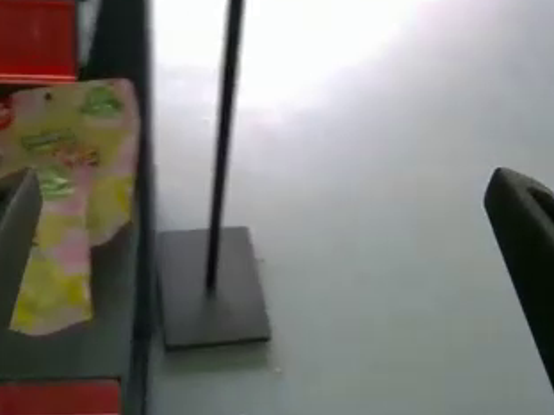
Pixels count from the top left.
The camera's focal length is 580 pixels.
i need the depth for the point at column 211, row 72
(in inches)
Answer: Around 67.5 inches.
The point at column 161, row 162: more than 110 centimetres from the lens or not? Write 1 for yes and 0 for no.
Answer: 1
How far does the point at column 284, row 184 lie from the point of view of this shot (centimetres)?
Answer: Around 150.7 centimetres.
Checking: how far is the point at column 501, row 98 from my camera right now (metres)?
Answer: Around 1.940 metres.
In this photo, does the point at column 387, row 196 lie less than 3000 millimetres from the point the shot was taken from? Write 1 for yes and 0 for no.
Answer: 1
